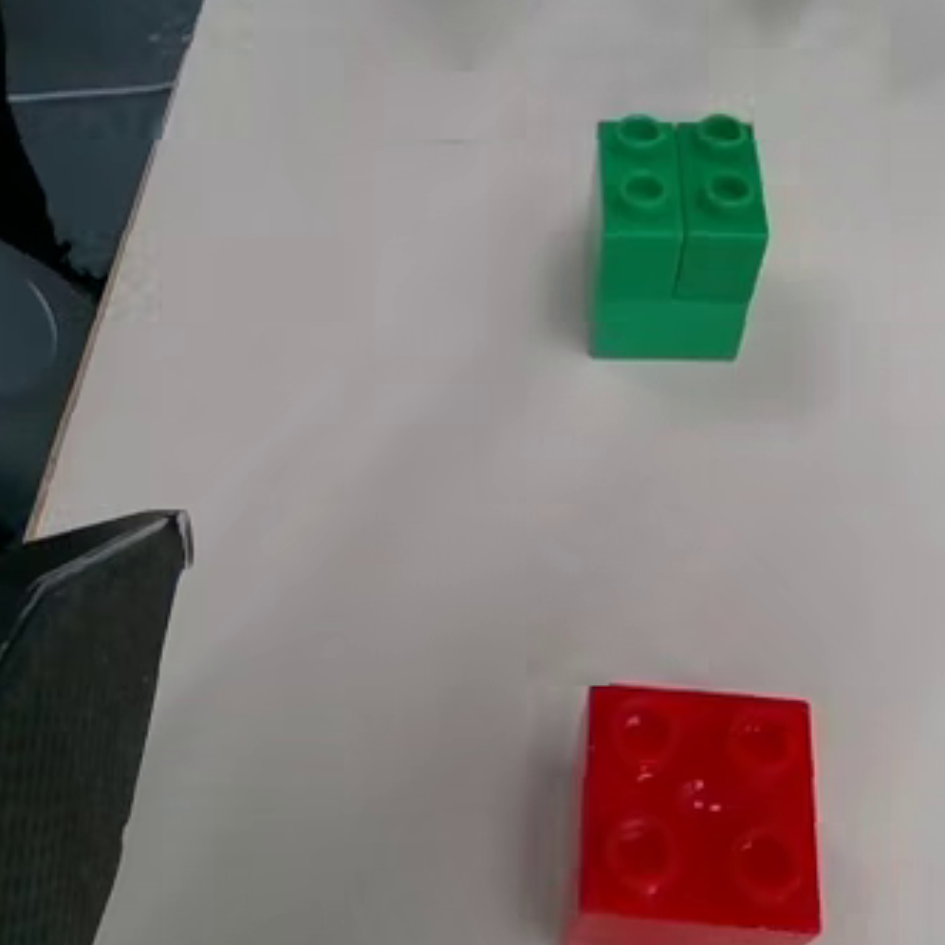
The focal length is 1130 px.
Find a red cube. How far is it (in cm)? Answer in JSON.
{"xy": [698, 824], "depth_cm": 15.0}
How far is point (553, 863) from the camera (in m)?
0.179
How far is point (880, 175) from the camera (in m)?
0.266
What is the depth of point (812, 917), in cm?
14.4
